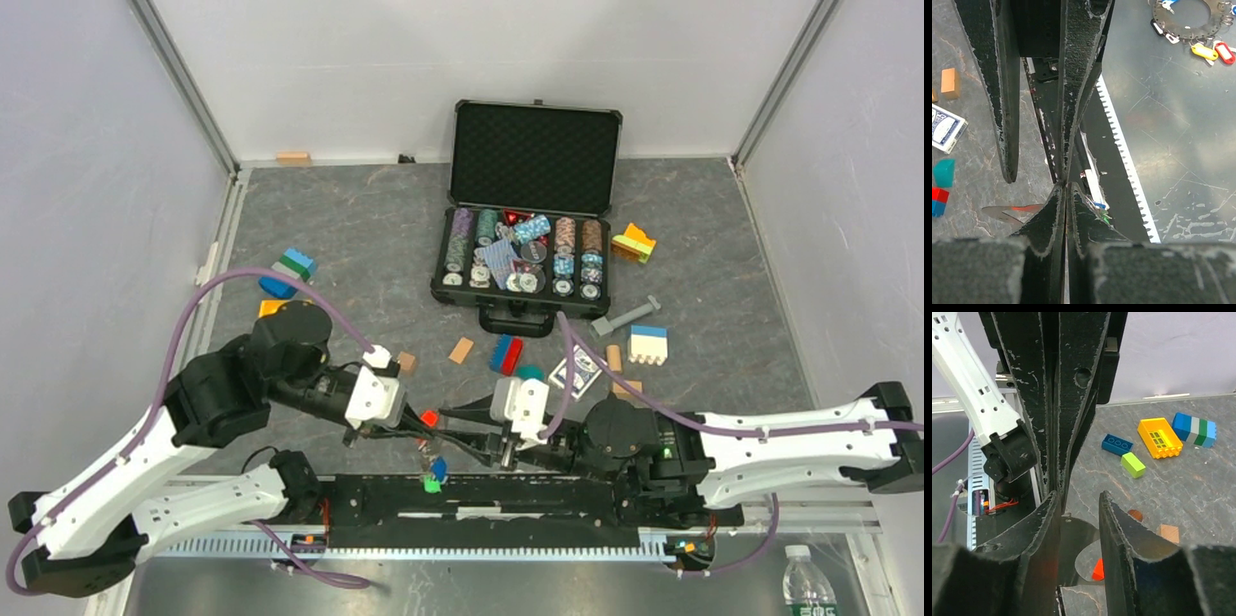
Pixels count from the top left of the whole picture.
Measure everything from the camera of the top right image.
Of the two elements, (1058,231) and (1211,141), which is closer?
(1058,231)

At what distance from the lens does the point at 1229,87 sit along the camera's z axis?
498 millimetres

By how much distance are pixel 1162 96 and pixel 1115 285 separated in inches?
19.51

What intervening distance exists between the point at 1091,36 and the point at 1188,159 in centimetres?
38.8

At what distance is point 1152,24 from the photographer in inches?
21.49

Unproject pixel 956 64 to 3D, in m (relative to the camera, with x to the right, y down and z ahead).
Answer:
(-0.252, -0.173, 0.526)

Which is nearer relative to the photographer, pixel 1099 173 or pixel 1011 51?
pixel 1011 51

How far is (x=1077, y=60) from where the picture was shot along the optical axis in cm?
11.0

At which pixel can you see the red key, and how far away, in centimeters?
(1225,53), 51.5 centimeters

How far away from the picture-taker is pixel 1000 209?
0.43 metres

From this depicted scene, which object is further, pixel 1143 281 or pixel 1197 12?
pixel 1197 12

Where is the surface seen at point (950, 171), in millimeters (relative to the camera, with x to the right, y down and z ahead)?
(-223, 32, 443)

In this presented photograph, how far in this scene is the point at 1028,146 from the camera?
0.47 m

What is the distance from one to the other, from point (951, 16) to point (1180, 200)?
1.913ft

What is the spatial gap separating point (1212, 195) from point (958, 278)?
0.46 meters

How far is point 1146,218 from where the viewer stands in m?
0.42

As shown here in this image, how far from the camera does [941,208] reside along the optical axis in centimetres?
42.0

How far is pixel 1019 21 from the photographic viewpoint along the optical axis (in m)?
0.14
